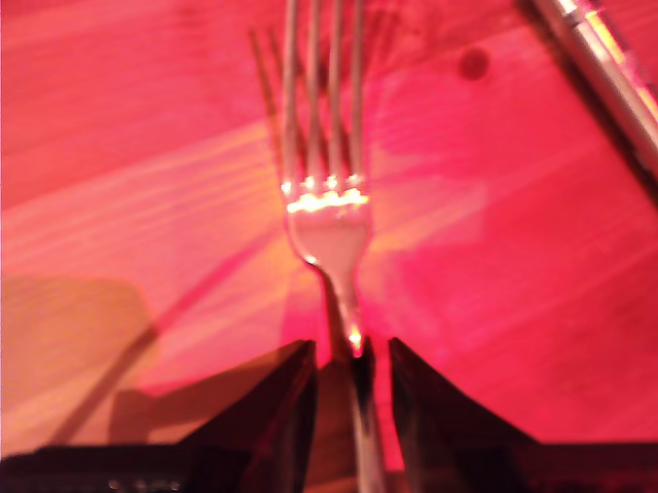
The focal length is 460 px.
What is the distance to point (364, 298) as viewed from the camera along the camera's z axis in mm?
149

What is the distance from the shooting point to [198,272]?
136mm

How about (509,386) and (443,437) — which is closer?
(443,437)

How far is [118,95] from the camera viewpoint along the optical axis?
5.29 inches

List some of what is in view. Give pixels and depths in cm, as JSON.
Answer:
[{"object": "fork", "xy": [329, 231], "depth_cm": 14.7}]

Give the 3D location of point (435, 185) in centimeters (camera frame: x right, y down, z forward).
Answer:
(3.2, -2.4, 16.0)

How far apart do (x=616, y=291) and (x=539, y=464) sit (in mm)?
147

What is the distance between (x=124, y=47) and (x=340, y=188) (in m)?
0.075

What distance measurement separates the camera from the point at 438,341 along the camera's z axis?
155 millimetres

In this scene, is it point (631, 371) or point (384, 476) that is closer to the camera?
point (384, 476)

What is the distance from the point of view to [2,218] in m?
0.124

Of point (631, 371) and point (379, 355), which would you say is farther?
point (631, 371)

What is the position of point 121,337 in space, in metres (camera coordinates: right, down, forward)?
(-0.060, 0.023, 0.129)

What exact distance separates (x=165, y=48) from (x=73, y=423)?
4.29 inches

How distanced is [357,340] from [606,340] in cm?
9.8

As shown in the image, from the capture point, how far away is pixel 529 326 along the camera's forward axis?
6.49 inches

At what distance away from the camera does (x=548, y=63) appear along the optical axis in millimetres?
177

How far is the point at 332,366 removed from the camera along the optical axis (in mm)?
144
